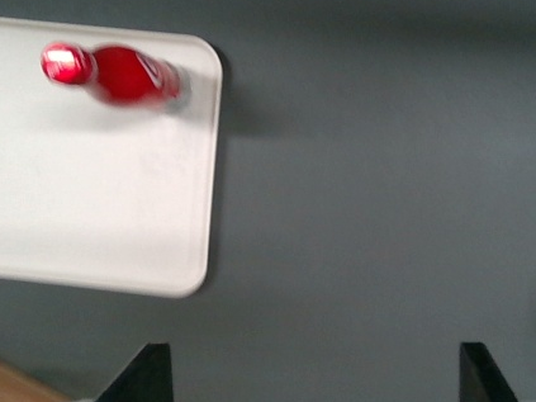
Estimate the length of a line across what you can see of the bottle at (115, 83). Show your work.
Actual span ≈ 4.4 cm
Edge pixels: (114, 103), (117, 46)
Span in pixels = √((117 − 114)² + (103 − 46)²) = 57 px
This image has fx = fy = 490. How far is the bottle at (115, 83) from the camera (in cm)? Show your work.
Depth = focal length × actual span / span in pixels = 490 × 4.4 / 57 = 37.8 cm
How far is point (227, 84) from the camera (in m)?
0.499
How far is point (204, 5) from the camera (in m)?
0.491
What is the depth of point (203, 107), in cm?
50.1
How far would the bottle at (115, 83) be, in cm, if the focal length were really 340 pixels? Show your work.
Depth = focal length × actual span / span in pixels = 340 × 4.4 / 57 = 26.2 cm
